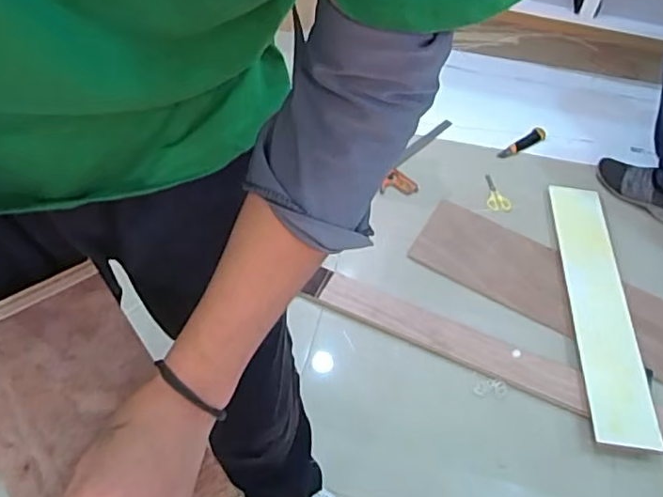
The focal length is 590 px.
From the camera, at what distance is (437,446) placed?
1125 millimetres

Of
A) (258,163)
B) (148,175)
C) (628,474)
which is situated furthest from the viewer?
(628,474)

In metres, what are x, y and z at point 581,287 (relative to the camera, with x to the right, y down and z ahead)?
(0.547, 0.085, 1.290)

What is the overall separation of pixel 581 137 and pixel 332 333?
3.228ft

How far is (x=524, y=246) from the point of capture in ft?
4.632

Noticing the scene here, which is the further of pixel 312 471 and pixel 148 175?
pixel 312 471

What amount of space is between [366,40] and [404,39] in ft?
0.058

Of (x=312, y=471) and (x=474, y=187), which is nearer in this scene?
(x=312, y=471)

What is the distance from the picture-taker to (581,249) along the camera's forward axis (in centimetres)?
137.8

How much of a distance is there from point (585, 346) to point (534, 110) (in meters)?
0.917

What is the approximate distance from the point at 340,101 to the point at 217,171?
0.506 feet

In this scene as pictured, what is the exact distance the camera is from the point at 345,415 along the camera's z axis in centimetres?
115.0

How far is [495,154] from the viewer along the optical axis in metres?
1.616

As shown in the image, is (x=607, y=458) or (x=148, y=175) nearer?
(x=148, y=175)

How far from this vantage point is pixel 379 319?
1.229 meters

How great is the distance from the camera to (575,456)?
109.8 centimetres

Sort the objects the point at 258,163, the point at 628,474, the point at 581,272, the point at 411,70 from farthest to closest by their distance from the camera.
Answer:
the point at 581,272, the point at 628,474, the point at 258,163, the point at 411,70

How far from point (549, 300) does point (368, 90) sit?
1116 mm

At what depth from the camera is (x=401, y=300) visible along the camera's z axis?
128.4 cm

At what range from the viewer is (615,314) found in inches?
49.34

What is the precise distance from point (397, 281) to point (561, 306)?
35.7 centimetres

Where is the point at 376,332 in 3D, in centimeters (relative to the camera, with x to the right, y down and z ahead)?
(9.5, 17.4, 123.0)

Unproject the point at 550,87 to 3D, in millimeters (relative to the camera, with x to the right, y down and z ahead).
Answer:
(704, -517, 1878)
